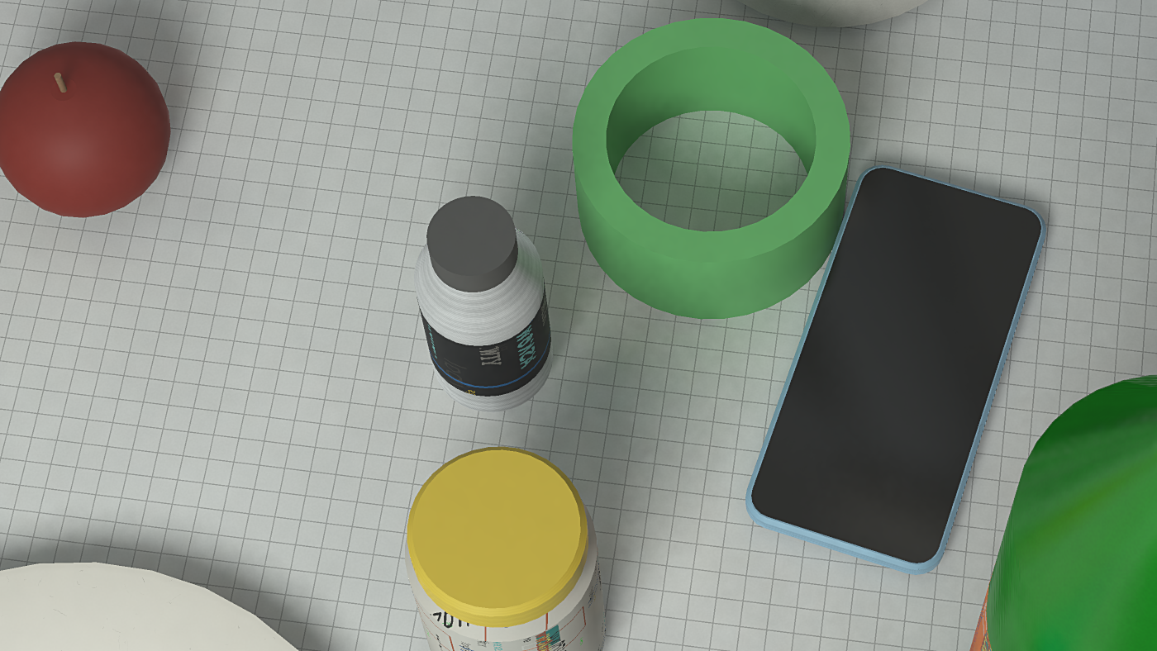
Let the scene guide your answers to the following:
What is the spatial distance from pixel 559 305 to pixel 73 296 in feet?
0.600

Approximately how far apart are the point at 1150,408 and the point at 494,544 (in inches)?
9.73

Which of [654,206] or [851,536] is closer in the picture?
[851,536]

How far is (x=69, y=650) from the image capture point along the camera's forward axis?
3.091ft

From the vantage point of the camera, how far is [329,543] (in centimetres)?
96.6

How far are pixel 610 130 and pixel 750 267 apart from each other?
7.7 cm

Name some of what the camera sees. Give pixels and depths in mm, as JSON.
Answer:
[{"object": "bottle", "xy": [483, 306], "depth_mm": 913}]

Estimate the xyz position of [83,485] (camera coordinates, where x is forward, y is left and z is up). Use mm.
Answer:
(979, 180, -58)

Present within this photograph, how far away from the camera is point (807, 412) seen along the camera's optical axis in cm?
97.0

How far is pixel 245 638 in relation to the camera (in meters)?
0.935

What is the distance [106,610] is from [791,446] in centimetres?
24.9

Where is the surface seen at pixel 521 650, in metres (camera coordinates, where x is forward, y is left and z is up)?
(0.867, 0.018, -0.105)

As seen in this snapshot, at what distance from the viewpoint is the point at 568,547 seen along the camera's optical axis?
2.780 feet

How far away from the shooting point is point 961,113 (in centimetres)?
102.7

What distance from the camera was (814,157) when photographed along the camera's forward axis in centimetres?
96.8

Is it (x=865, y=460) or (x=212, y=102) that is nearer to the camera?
(x=865, y=460)

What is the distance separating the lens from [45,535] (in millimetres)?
972
